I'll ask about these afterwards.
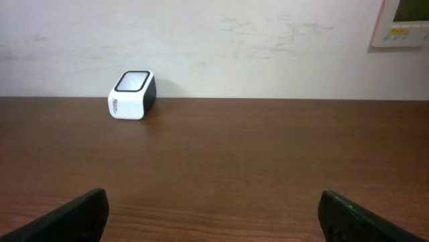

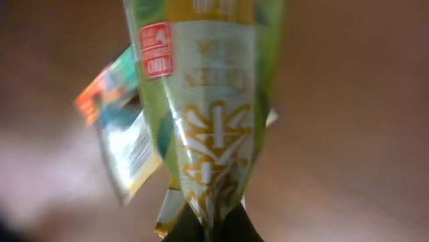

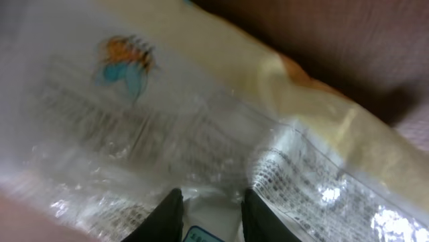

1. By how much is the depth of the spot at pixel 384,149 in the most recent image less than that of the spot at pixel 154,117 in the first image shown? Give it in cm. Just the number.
43.8
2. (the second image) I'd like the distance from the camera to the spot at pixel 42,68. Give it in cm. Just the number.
37.8
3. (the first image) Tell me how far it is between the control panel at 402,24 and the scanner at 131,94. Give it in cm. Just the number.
64.9
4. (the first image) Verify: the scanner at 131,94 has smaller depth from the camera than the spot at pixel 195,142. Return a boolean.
false
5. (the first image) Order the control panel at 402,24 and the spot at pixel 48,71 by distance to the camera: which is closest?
control panel at 402,24
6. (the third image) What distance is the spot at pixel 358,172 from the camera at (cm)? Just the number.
11.1
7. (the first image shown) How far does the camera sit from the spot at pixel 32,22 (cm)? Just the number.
58.5
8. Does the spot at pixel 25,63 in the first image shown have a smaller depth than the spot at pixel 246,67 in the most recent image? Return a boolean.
false
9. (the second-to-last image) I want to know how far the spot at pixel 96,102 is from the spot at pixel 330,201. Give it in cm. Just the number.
33.7
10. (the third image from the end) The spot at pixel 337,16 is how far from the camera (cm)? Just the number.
50.6
